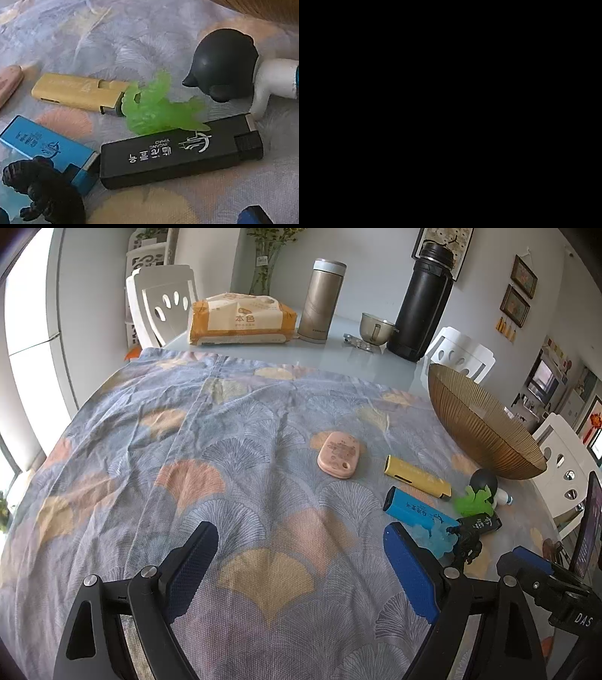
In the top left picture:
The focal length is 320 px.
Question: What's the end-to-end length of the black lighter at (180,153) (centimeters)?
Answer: 8.1 cm.

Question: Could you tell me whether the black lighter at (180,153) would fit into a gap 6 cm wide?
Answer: Yes.

